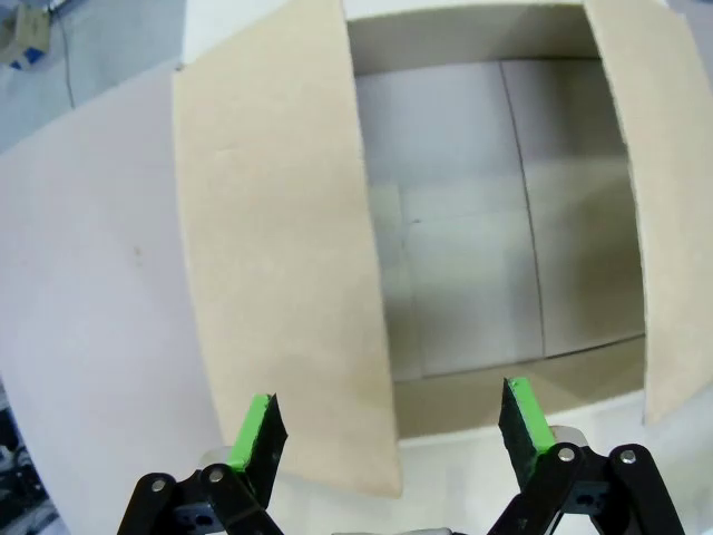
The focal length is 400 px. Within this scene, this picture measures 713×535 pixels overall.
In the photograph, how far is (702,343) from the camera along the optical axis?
17.1cm

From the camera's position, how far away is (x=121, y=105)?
32.5 cm

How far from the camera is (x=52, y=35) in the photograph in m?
1.192

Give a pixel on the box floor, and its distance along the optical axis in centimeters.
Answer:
(469, 224), 30.4 centimeters

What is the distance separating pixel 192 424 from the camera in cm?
34.9

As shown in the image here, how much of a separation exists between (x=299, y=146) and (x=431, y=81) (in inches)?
6.96

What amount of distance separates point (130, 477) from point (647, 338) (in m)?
0.494

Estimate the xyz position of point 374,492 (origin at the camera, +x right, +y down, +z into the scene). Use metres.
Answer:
(0.009, 0.103, 0.172)

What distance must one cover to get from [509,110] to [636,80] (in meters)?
0.142

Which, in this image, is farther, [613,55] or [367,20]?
[367,20]

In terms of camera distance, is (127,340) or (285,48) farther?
(127,340)

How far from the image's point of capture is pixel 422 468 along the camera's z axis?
1.084 ft

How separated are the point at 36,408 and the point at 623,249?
0.671 meters

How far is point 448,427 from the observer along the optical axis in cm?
22.7

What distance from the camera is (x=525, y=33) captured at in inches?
9.19

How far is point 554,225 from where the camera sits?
29.7 cm

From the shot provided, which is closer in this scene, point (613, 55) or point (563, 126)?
point (613, 55)

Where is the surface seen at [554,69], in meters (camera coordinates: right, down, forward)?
(0.167, -0.172, 0.282)
